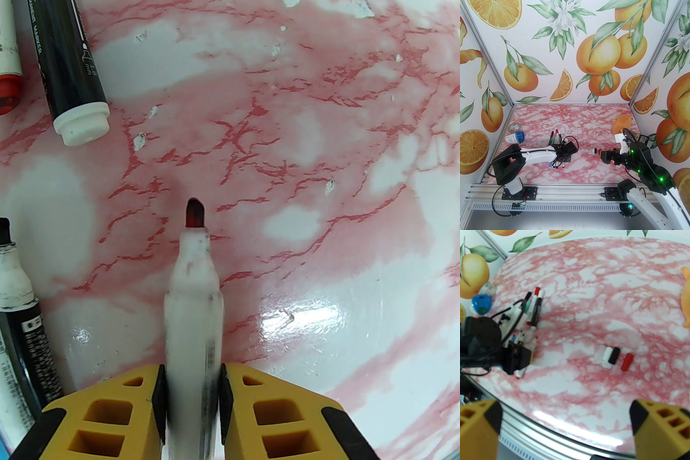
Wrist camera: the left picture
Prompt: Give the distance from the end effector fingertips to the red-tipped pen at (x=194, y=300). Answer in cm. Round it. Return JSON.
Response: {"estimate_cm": 3}

